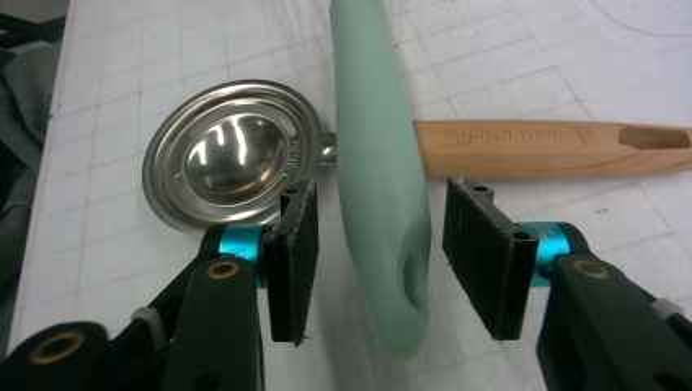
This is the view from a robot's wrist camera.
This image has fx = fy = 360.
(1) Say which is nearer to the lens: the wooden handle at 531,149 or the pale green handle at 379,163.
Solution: pale green handle
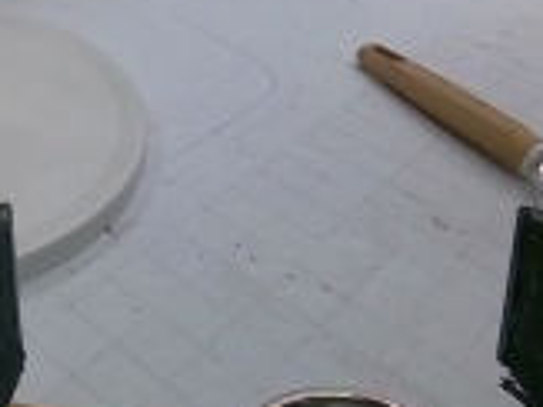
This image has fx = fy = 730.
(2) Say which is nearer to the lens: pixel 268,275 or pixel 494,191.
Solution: pixel 268,275
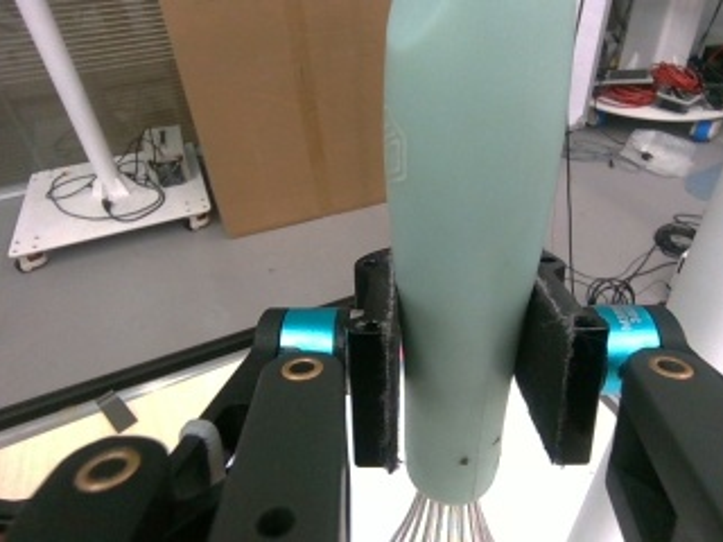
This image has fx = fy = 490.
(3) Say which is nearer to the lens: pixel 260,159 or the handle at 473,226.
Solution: handle at 473,226
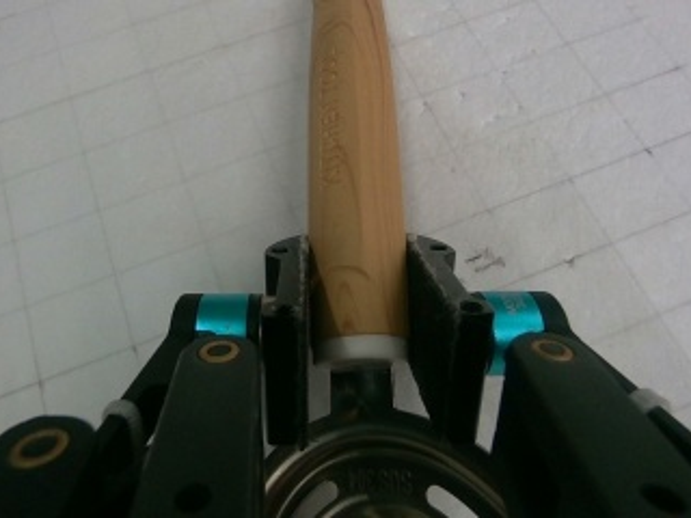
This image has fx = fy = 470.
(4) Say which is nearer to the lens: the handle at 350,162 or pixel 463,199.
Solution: handle at 350,162
